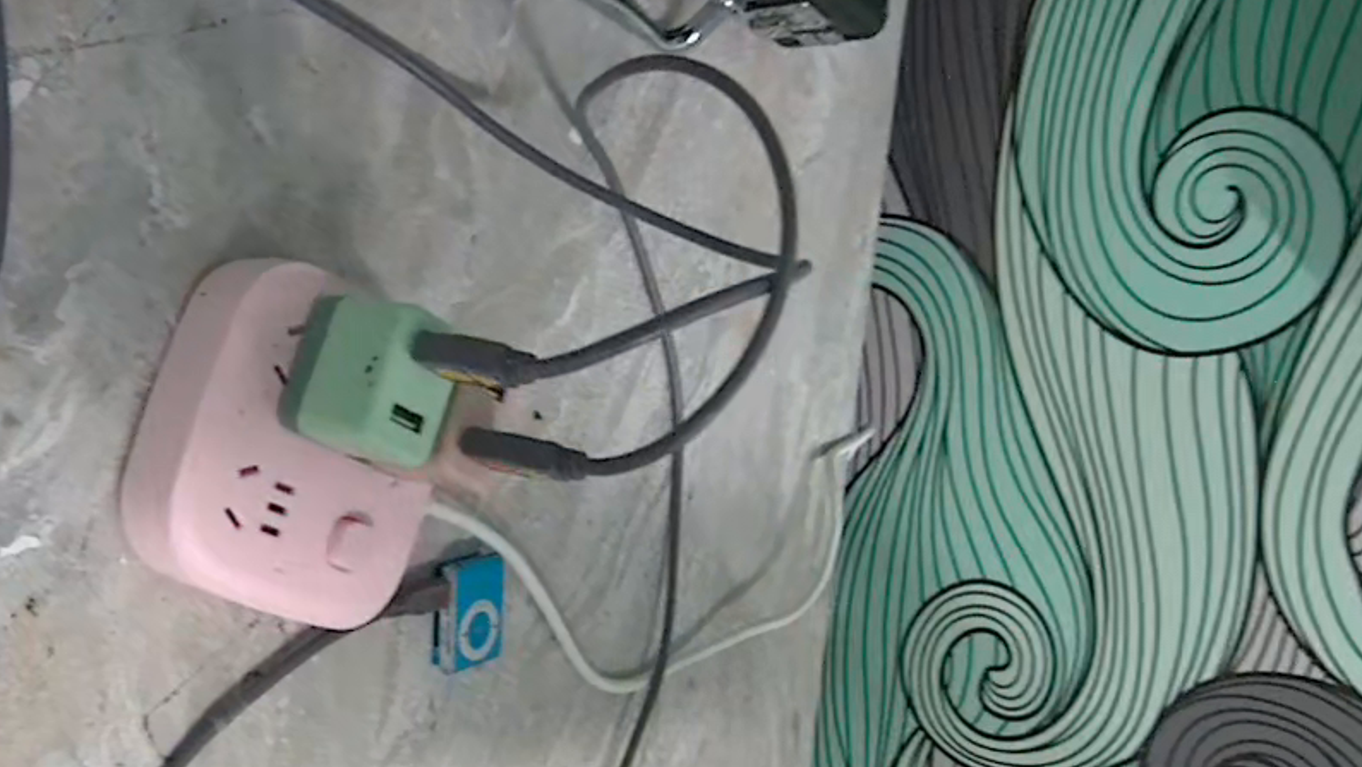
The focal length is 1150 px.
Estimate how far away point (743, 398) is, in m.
0.624
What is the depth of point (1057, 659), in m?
0.720
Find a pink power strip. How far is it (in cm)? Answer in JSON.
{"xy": [270, 483], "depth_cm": 34.7}
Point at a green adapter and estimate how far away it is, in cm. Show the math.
Pixel: (378, 385)
Edges: (297, 356), (454, 404)
Size in the image = √((454 − 297)² + (404 − 356)²) = 164 px
True size ≈ 4.9 cm
Depth = focal length × true size / size in the image = 1150 × 4.9 / 164 = 34.4 cm
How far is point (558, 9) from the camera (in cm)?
47.4
